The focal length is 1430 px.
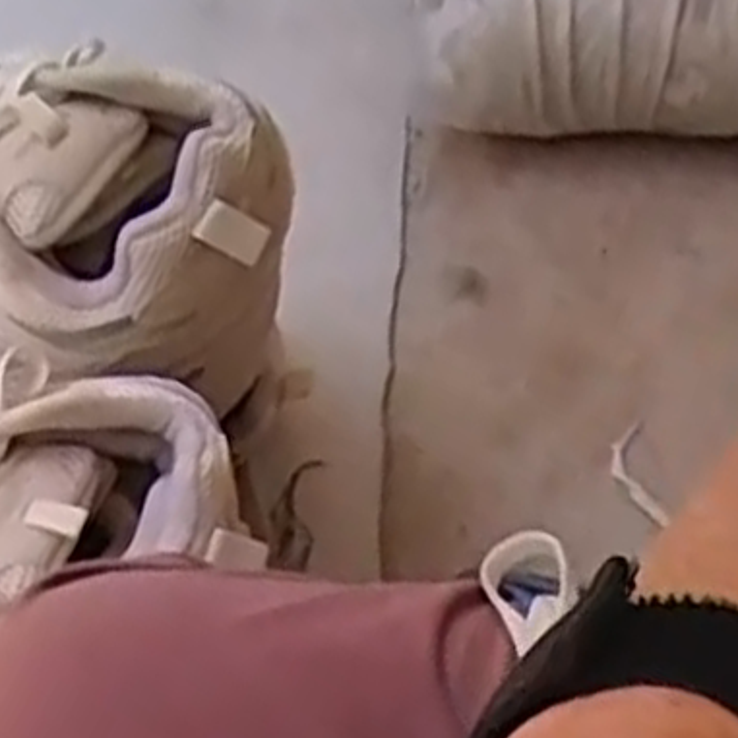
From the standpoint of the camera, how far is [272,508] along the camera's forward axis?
889 millimetres

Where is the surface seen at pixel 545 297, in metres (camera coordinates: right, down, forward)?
(0.124, -0.050, 0.997)

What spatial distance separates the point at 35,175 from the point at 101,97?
0.136 feet

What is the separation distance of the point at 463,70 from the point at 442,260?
0.132 meters

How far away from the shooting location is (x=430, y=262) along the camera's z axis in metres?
1.002

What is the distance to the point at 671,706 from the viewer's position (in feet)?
0.608

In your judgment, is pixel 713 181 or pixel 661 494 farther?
pixel 713 181

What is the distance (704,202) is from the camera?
101.5cm

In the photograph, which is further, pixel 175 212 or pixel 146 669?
pixel 175 212

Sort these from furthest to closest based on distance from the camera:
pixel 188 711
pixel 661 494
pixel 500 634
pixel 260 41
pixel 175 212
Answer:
1. pixel 260 41
2. pixel 661 494
3. pixel 175 212
4. pixel 500 634
5. pixel 188 711

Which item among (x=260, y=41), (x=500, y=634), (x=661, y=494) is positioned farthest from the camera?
(x=260, y=41)

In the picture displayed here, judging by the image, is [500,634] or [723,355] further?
[723,355]

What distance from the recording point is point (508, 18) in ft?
3.095

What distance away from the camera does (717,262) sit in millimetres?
995

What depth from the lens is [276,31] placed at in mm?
1112

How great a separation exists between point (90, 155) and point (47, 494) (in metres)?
0.136

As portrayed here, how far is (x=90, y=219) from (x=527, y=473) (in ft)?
1.354

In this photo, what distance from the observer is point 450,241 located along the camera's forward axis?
39.89 inches

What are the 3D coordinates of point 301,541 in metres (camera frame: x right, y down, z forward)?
(-0.041, 0.105, 0.869)

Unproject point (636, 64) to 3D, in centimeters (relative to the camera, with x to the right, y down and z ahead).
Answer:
(18.0, -20.4, 95.9)

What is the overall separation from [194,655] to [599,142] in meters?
0.758

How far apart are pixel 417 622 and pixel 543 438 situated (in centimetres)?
56.5

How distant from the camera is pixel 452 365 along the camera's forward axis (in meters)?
0.952
